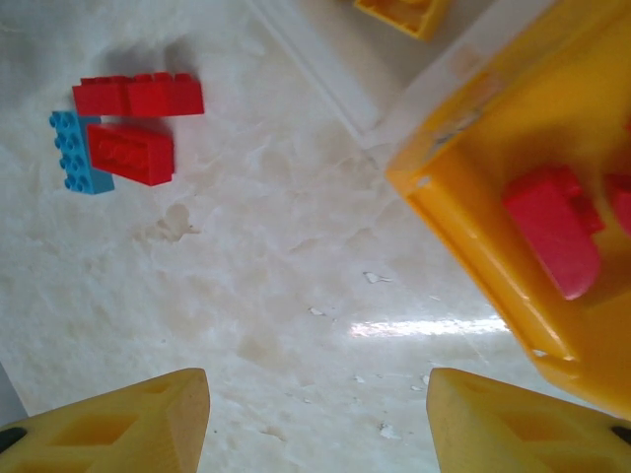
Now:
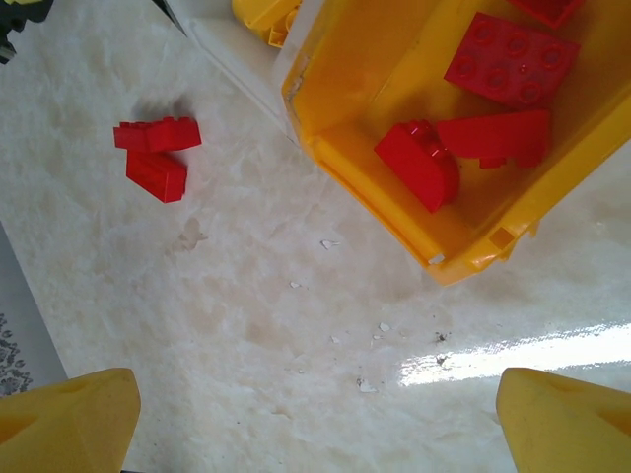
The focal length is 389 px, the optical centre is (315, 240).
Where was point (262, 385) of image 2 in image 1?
[253, 404]
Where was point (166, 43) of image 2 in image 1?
out of view
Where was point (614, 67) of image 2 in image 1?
out of view
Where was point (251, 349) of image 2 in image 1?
[244, 365]
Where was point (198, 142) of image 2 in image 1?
[200, 111]
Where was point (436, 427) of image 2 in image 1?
out of view
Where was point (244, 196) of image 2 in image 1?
[260, 195]
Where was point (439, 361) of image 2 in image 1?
hidden
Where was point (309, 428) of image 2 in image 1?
[305, 454]
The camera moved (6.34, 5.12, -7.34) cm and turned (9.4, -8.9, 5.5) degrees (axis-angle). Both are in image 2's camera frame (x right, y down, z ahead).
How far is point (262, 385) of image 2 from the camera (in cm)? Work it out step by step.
Same point in image 1: (253, 404)
Lens distortion: small
With the camera's turn undone = (253, 404) rotated by (-9.4, 8.9, -5.5) degrees = (332, 486)
Parallax in y = 486 − 385 = 101 px
Pixels from centre = 486 − 240 = 246 px
Depth = (focal length × move down − pixels from centre × move ahead) ÷ parallax = (389 × 5.12 − 246 × (-7.34)) ÷ 101 = (1991.68 − (-1805.64)) ÷ 101 = 3797.32 ÷ 101 = 37.6 cm
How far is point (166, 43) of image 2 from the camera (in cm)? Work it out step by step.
Same point in image 1: out of view, so can't triangulate
Depth ≈ 33.7 cm
